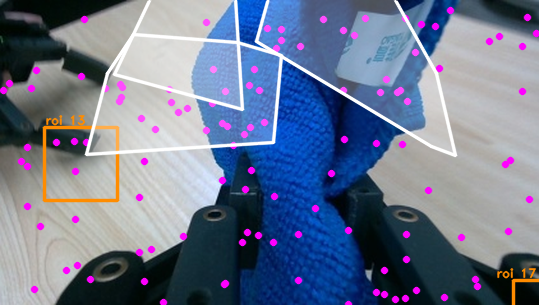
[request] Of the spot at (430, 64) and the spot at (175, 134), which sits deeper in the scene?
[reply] The spot at (430, 64)
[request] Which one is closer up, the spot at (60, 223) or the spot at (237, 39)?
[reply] The spot at (237, 39)
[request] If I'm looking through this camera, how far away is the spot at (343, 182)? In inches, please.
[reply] About 3.2 inches
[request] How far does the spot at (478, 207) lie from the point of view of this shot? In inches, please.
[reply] About 7.5 inches
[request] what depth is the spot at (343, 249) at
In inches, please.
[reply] About 2.8 inches
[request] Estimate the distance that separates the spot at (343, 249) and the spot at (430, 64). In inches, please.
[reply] About 11.4 inches
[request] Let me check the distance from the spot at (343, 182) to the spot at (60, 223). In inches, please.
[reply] About 8.4 inches
